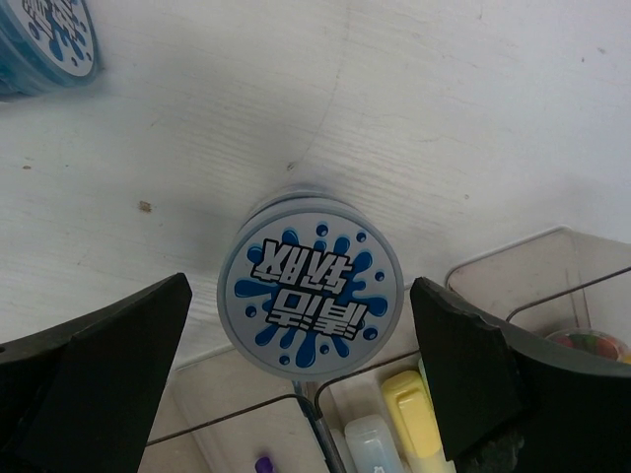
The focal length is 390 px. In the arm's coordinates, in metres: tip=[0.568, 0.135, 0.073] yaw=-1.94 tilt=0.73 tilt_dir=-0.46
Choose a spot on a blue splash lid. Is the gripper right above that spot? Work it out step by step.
Blue splash lid: at (310, 293)
Where the gripper would land: (299, 285)
Offset right in the image ≈ 0.003 m
Offset up in the image ≈ 0.002 m
Image right, in the arm's axes = (cos(yaw), sin(yaw)) = (cos(-1.94), sin(-1.94)) = (-0.361, -0.933)
Image up, in the arm's axes = (-sin(yaw), cos(yaw)) = (0.933, -0.361)
Move = offset right × image right + offset up × image up = 0.003 × (-0.361, -0.933) + 0.002 × (0.933, -0.361) = (0.001, -0.004) m
Goal = tip + move = (0.568, 0.135) + (0.001, -0.004) = (0.569, 0.131) m
Length of the move = √(0.001² + (-0.004)²) = 0.004 m
Lined up (within 0.02 m)? 0.004 < 0.02, so yes
